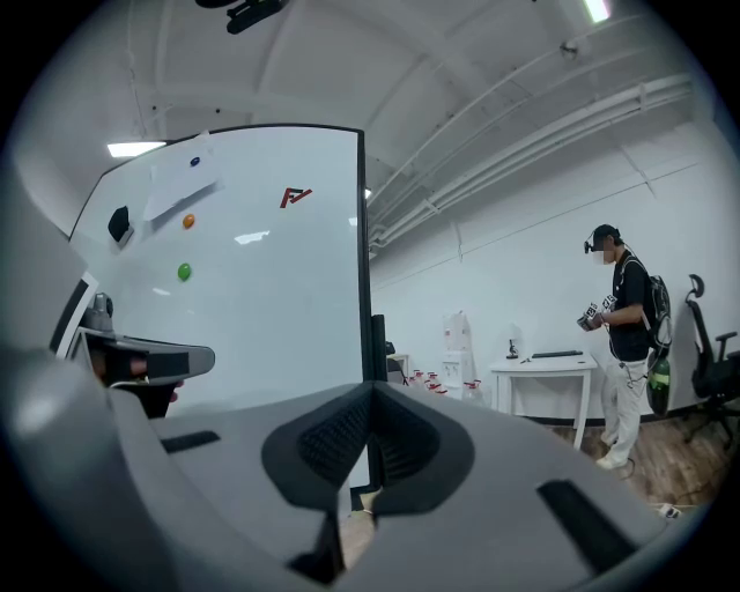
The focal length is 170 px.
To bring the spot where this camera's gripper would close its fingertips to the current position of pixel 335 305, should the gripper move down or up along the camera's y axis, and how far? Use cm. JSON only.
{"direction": "up", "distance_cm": 3.6}

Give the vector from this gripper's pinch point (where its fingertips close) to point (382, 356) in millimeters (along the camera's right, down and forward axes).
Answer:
(22, 49, 176)

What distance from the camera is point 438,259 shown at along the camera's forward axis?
269.5cm

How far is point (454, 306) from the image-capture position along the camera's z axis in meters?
2.381

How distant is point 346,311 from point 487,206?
270.8 cm

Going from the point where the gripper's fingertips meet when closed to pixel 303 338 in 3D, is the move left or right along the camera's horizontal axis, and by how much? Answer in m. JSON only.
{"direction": "left", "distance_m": 0.106}

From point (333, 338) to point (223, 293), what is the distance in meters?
0.209

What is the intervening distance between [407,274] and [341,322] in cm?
306.0

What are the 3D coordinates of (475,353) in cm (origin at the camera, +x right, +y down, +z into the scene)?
(133.9, 75.0, 203.0)

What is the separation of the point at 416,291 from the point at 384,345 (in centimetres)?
281.8

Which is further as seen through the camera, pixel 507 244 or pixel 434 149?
pixel 434 149

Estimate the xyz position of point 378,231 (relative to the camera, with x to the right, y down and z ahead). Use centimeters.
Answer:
(10.5, -117.6, 310.1)

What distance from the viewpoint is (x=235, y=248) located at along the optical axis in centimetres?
26.9

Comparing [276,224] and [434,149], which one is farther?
[434,149]

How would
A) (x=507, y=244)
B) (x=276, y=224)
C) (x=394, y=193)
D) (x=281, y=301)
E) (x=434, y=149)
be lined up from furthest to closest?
(x=394, y=193) > (x=434, y=149) > (x=507, y=244) > (x=276, y=224) > (x=281, y=301)

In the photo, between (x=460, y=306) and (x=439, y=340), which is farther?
(x=439, y=340)

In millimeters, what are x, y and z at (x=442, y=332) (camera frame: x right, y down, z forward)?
(1045, 554, 2507)

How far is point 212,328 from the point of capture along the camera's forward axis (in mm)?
230

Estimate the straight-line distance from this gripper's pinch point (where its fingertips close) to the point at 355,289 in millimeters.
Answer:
216

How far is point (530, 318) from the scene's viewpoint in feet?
5.074

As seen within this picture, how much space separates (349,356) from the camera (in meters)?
0.281

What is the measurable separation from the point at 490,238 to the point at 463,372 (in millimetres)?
1745

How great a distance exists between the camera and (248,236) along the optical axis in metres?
0.280

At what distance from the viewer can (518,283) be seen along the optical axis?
1687 millimetres

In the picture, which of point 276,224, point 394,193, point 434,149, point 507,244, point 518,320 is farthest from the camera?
point 394,193

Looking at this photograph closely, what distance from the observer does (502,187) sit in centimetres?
182.7

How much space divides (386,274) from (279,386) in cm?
361.2
